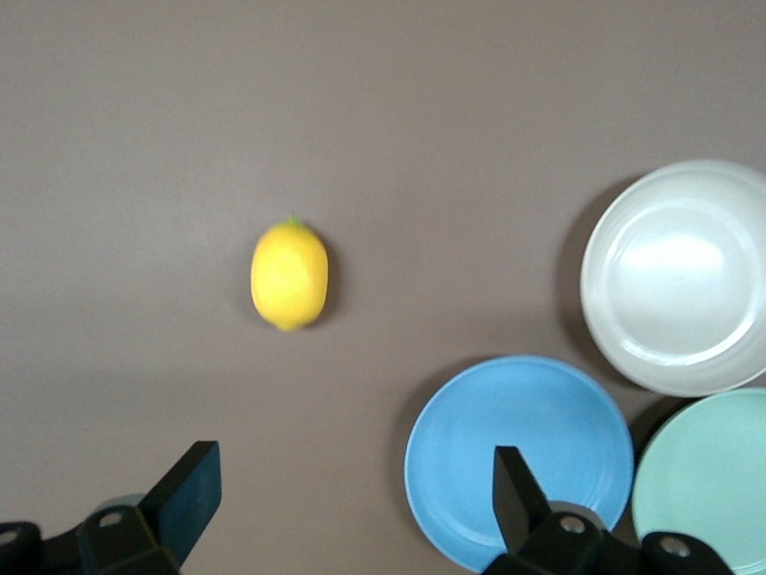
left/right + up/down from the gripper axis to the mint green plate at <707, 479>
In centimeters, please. right by 30.2 centimeters, down by 13.0 centimeters
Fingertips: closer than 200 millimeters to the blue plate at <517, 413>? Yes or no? no
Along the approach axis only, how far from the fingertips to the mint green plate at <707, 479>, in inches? about 9.6 inches
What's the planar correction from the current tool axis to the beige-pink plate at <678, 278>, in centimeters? right by 27.0 centimeters, up by 5.3 centimeters
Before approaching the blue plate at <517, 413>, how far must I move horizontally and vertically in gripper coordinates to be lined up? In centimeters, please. right by 12.8 centimeters, down by 6.9 centimeters
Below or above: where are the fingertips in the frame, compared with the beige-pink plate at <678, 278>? below
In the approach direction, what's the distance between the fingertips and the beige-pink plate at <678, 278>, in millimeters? about 253 millimeters
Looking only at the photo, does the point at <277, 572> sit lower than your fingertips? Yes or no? yes
